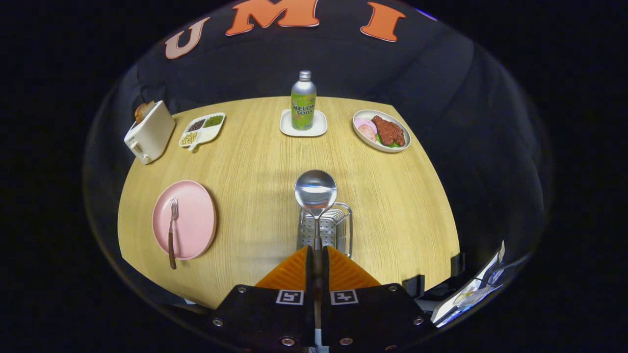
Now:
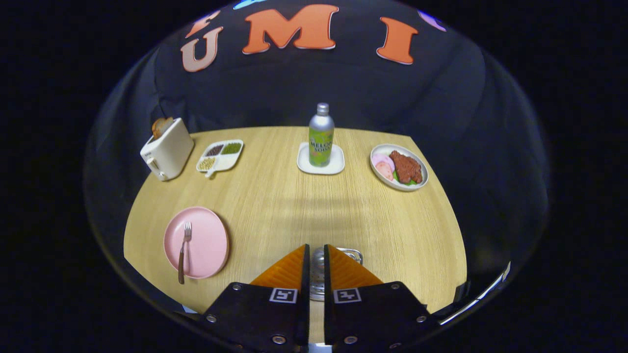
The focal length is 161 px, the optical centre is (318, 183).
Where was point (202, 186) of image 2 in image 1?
[186, 160]
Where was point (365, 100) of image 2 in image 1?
[347, 70]
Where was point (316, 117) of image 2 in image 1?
[298, 83]
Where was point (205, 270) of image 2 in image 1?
[195, 248]
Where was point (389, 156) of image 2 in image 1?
[371, 120]
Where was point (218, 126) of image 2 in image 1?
[198, 104]
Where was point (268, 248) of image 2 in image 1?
[256, 213]
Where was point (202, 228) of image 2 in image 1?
[189, 203]
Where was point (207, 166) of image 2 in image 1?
[190, 141]
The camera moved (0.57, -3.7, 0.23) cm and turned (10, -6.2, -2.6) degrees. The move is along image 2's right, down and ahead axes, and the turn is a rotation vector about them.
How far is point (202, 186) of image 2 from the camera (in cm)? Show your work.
Match in image 1: (186, 160)
Lens distortion: too large to triangulate
Depth by eye ≈ 39.6 cm
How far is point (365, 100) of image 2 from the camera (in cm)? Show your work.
Match in image 1: (347, 70)
Lens distortion: too large to triangulate
Depth by eye ≈ 52.9 cm
